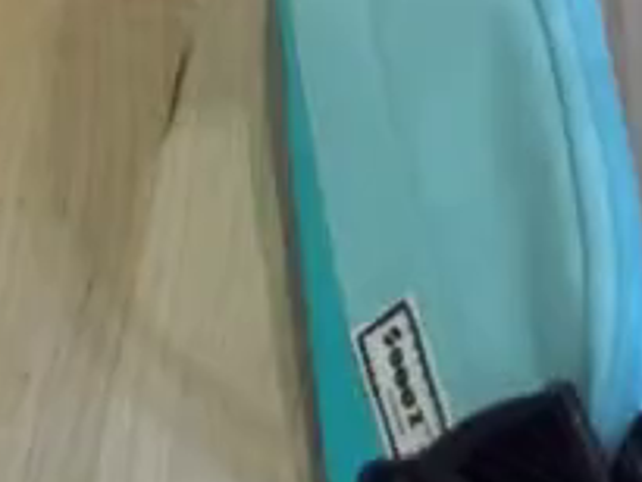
Q1. What's the depth to the bag @ column 461, row 158?
A1. The z-distance from the camera to the bag @ column 461, row 158 is 8.4 in.

Q2. Would you say point column 176, row 333 lies more than 6 in from where the camera is? Answer yes or no.
A2. yes

Q3. What distance separates point column 145, row 336 from the camera?
A3. Point column 145, row 336 lies at roughly 11.3 in from the camera.

Q4. I want the one farther from the camera, point column 380, row 67 or point column 565, row 192.
A4. Of point column 380, row 67 and point column 565, row 192, the one with the larger depth is point column 380, row 67.

Q5. How far is point column 230, row 98 located from point column 39, row 336?
A5. Measured point to point, point column 230, row 98 and point column 39, row 336 are 3.6 in apart.

Q6. Estimate how far from the lens point column 440, row 170 is.
A6. The camera depth at point column 440, row 170 is 8.6 in.

Q7. which is deeper point column 39, row 336 or point column 230, row 98
A7. In this photo, of point column 39, row 336 and point column 230, row 98, the more distant one is point column 230, row 98.

Q8. What's the 3D distance point column 176, row 333 to the bag @ column 461, row 158?
A8. The bag @ column 461, row 158 lies at a distance from point column 176, row 333 of about 4.2 in.

